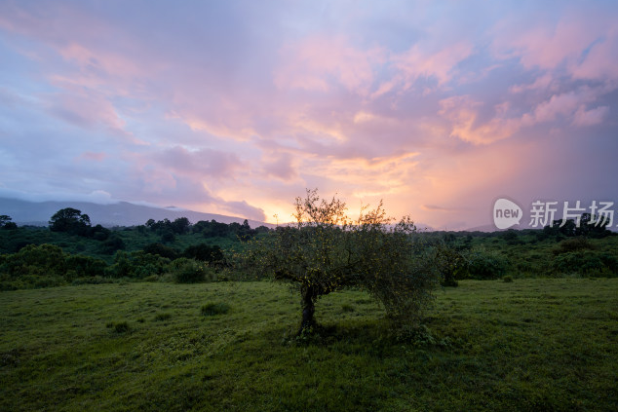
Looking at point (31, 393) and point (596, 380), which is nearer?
point (596, 380)

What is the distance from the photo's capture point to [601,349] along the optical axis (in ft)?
34.3

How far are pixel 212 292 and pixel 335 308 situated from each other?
14.2 m

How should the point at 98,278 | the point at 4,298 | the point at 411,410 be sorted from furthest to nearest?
1. the point at 98,278
2. the point at 4,298
3. the point at 411,410

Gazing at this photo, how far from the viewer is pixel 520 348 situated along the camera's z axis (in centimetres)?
1092

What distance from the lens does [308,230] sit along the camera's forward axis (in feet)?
41.1

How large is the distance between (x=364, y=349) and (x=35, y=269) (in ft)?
165

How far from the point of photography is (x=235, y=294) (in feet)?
85.5

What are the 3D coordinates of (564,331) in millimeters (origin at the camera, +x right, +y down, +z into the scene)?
(11850, 5922, 12299)

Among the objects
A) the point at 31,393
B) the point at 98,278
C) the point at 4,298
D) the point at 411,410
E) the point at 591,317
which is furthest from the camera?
the point at 98,278

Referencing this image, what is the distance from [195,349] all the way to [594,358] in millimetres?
16192

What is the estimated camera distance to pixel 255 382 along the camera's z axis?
9524 millimetres

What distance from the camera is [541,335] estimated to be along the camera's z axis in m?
12.0

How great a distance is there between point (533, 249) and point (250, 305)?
54918 millimetres

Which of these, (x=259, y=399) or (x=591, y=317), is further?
(x=591, y=317)

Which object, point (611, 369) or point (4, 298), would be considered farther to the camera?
point (4, 298)

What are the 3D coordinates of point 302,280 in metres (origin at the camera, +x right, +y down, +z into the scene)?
(-0.25, 3.40, 12.19)

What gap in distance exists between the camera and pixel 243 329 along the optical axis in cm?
1536

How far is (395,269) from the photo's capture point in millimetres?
11279

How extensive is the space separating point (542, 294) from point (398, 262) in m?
16.3

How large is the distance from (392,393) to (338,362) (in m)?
2.56

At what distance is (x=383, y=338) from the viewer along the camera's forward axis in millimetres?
12318

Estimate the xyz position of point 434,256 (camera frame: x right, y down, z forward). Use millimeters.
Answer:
(5529, 2336, 12042)
